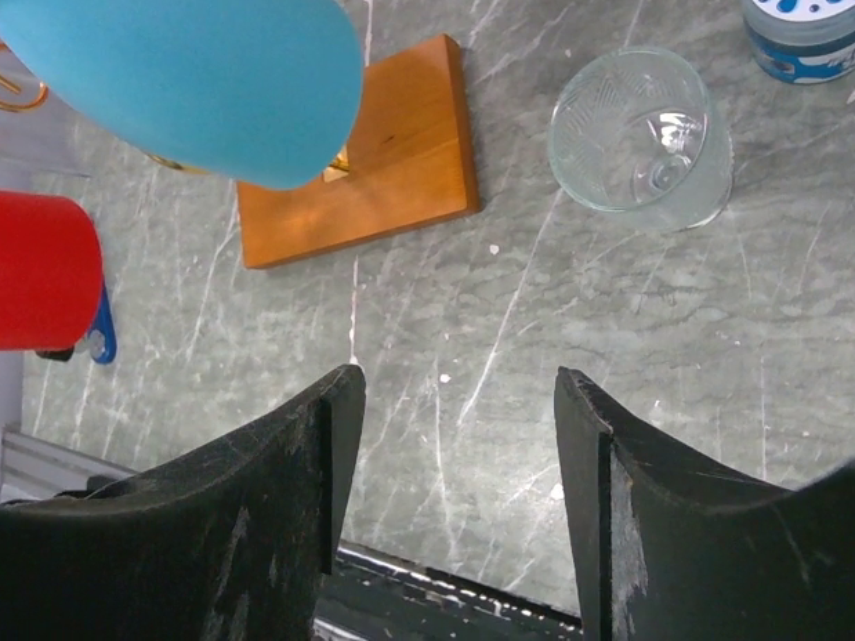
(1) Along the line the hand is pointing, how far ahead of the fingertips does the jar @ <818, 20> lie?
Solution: The approach depth from the fingertips to the jar @ <818, 20> is about 167 millimetres.
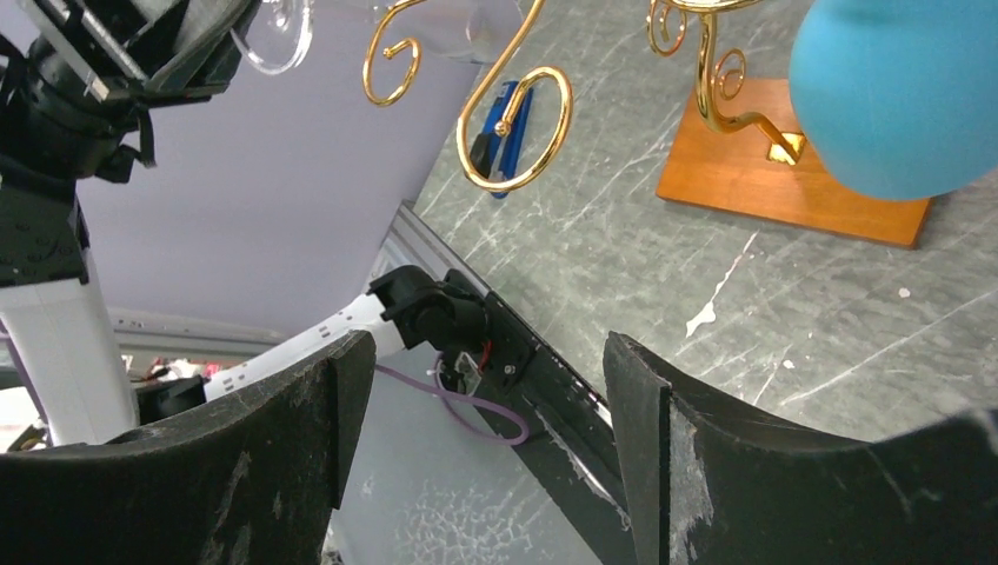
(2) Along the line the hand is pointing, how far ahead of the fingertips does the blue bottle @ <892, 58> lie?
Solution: The approach depth from the fingertips to the blue bottle @ <892, 58> is about 77 millimetres.
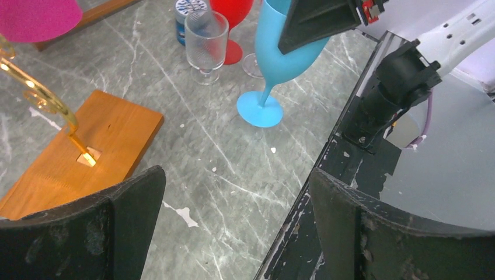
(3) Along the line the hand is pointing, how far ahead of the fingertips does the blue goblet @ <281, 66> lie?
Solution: The approach depth from the fingertips to the blue goblet @ <281, 66> is about 167 millimetres.
